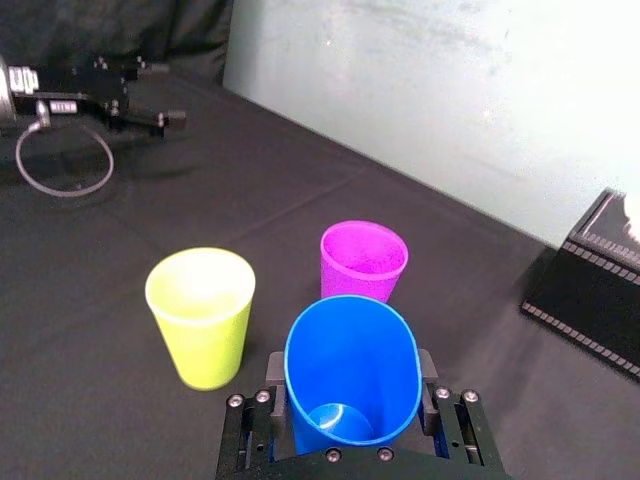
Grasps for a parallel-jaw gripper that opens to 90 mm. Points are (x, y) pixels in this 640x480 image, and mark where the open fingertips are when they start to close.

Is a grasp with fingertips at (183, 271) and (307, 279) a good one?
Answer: No

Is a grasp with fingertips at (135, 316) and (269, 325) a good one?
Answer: Yes

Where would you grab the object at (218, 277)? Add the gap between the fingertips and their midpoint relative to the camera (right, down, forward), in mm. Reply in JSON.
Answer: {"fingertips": [[134, 324], [269, 308]], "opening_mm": 84, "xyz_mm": [-77, 45, 254]}

